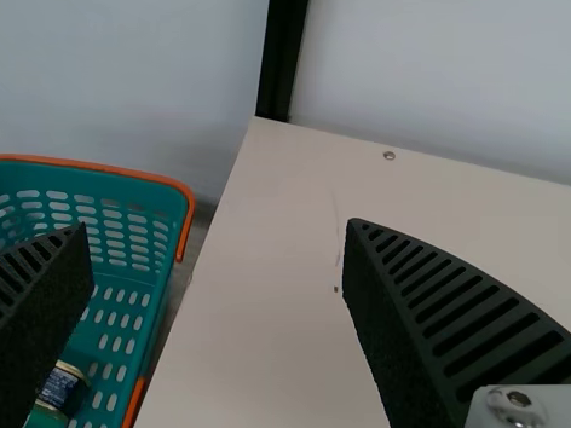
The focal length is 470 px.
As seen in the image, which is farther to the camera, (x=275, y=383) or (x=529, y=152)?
(x=529, y=152)

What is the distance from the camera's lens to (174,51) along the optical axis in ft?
1.920

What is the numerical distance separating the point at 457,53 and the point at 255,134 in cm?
24.1

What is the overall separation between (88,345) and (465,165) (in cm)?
51.9

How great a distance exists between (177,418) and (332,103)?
1.390 feet

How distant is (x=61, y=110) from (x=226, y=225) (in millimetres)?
392

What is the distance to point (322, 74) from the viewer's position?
583 mm

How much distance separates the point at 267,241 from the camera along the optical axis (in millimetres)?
454

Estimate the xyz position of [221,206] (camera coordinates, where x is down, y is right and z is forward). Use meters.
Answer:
(-0.008, -0.065, 0.475)

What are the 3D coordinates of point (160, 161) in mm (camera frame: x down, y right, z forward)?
(-82, -196, 727)

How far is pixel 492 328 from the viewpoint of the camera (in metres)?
0.089

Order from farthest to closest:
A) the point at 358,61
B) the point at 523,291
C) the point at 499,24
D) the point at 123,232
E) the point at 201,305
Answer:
1. the point at 123,232
2. the point at 358,61
3. the point at 499,24
4. the point at 523,291
5. the point at 201,305

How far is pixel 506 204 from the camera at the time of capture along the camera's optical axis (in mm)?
540

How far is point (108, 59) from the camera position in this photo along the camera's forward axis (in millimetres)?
607

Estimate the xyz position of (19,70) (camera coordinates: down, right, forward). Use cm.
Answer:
(-20.2, -37.4, 63.9)

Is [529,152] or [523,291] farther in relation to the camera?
[529,152]

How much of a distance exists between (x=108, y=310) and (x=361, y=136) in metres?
0.415

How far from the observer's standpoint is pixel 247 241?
450mm

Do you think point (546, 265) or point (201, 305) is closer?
point (201, 305)

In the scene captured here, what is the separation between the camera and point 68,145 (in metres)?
0.730

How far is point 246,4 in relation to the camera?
530mm

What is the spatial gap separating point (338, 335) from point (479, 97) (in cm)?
34.9

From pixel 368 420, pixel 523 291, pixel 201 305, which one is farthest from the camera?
pixel 523 291
